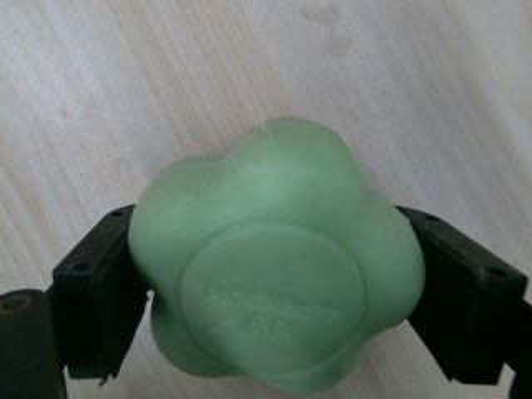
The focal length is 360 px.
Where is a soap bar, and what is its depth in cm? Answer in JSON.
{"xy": [278, 260], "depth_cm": 6.5}
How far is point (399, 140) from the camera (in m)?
0.122
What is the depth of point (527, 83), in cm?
11.9
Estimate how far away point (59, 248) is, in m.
0.129
